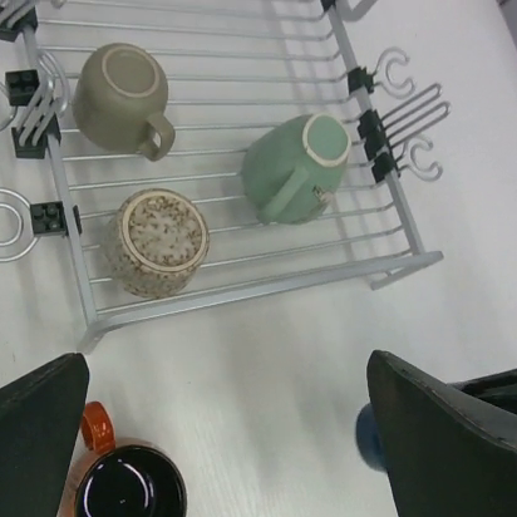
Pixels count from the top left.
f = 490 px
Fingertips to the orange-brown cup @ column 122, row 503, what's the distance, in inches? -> The gap is 9.4 in.
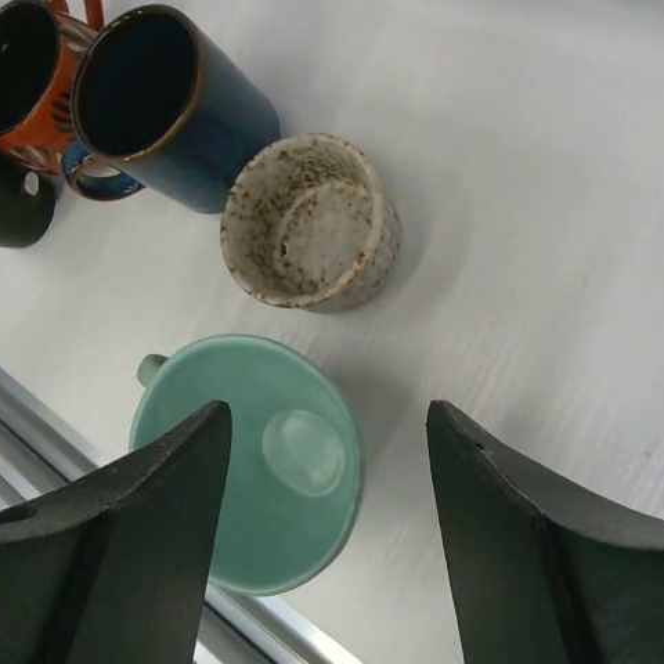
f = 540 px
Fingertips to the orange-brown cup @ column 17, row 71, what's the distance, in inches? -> The gap is 11.1 in.
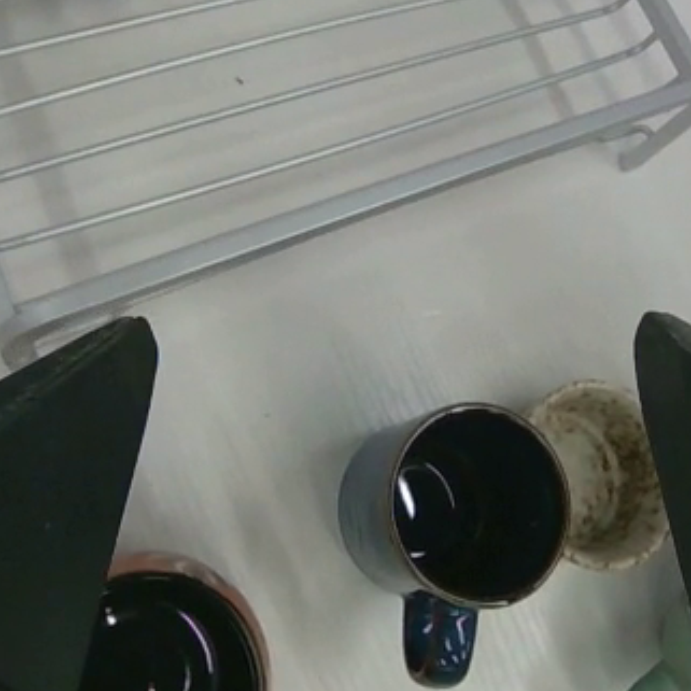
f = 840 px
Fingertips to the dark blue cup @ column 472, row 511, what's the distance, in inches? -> The gap is 7.1 in.
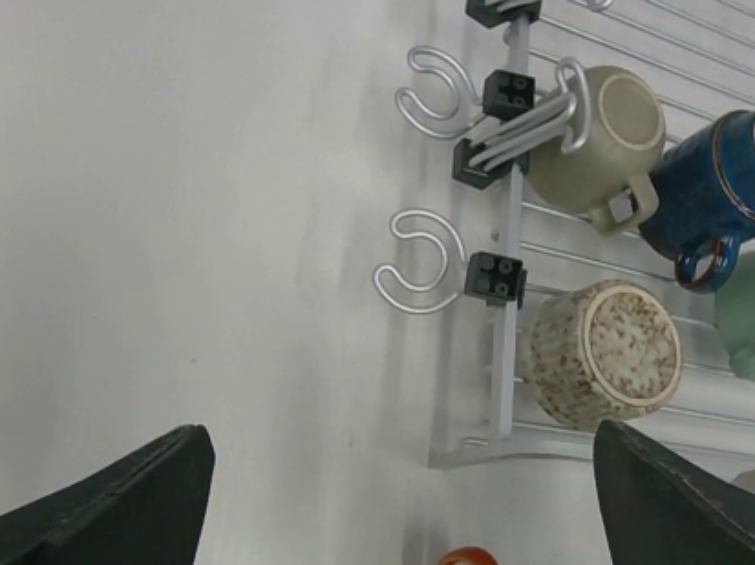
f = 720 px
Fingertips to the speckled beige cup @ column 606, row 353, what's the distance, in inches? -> The gap is 8.0 in.
